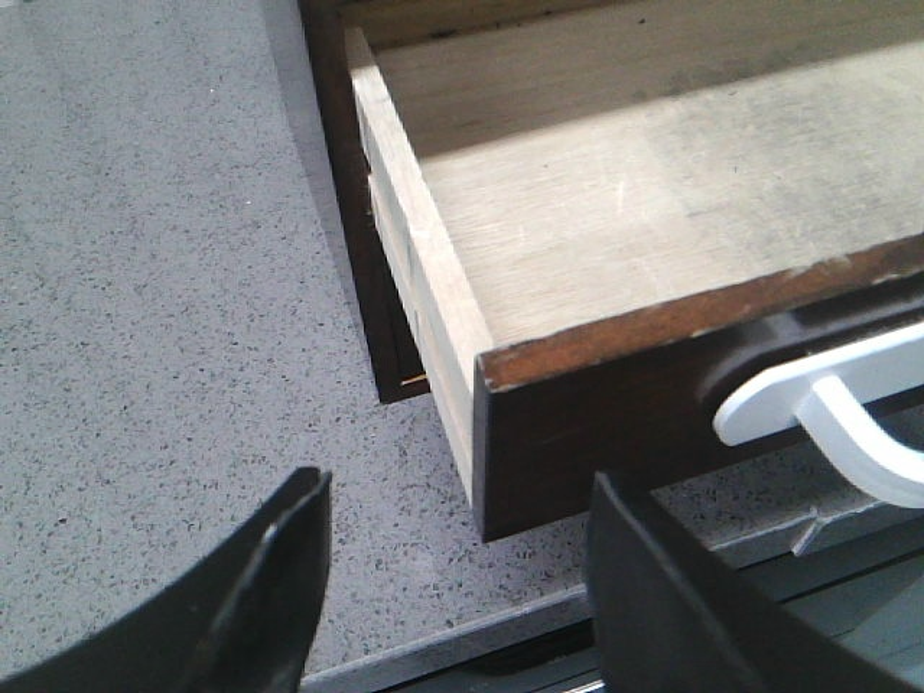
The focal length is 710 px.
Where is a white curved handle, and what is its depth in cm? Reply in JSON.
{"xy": [884, 468], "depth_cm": 15.2}
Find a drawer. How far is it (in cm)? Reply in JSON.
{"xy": [640, 202], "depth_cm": 27.4}
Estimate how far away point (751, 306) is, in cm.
14.4
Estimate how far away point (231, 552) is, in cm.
8.4
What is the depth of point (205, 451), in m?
0.340
